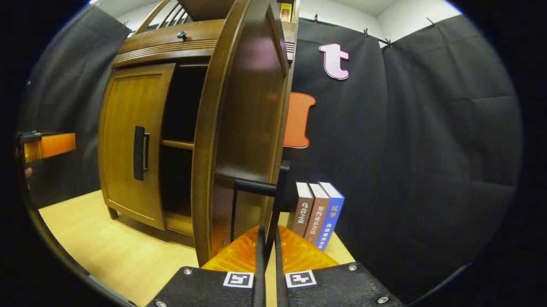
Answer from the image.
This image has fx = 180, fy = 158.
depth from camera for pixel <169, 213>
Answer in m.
0.490 m
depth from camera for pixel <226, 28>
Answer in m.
0.094 m
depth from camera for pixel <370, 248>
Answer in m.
0.922 m
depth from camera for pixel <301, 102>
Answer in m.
0.865 m
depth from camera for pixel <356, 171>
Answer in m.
0.905 m
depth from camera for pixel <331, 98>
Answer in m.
0.863 m
